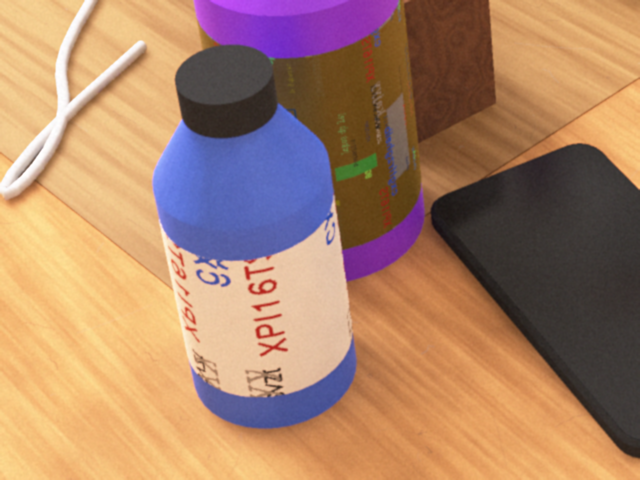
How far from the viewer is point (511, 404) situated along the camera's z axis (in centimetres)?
70.1

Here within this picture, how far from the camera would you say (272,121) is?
2.124 feet

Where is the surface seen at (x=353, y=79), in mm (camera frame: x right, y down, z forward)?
(11, -53, 700)

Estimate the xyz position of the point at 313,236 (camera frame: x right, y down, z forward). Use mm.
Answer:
(-2, -1, 661)

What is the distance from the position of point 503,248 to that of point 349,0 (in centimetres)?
11.8

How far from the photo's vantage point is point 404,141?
735 millimetres

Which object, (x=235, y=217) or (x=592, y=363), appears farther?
(x=592, y=363)

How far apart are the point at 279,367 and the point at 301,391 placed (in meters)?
0.015

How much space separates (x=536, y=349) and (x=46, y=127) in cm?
23.1

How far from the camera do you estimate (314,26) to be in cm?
68.1

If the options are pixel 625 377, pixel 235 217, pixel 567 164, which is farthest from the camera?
pixel 567 164

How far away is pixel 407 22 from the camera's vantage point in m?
0.771

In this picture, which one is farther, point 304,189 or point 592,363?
point 592,363

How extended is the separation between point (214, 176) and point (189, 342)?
7.6 cm

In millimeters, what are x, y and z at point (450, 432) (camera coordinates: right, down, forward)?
(43, 63, 695)

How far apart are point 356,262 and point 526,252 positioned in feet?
0.196

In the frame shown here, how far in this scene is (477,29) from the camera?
31.26 inches

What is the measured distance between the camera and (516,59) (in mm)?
841

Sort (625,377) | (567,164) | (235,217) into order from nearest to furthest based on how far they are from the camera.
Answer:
1. (235,217)
2. (625,377)
3. (567,164)

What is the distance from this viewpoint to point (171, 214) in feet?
2.149

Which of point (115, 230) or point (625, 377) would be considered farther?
point (115, 230)

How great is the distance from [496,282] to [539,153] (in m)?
0.081

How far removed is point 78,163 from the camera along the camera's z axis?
822mm
